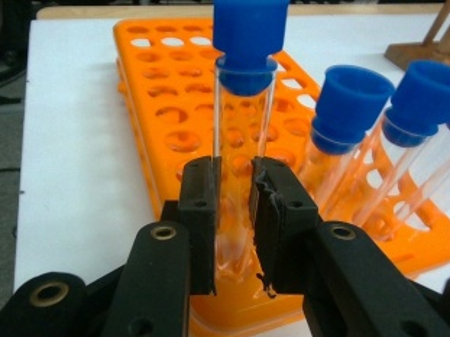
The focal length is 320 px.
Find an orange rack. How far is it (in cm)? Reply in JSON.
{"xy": [168, 54], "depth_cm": 22.2}
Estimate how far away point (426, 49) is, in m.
0.368
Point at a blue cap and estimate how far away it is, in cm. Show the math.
Position in the image: (356, 90)
Endpoints: (338, 154), (363, 68)
Apparent span = √((363 − 338)² + (154 − 68)²) = 90 px
Actual span ≈ 2.3 cm
Distance = focal length × actual span / apparent span = 320 × 2.3 / 90 = 8.2 cm
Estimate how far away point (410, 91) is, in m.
0.081
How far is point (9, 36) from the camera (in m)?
1.249
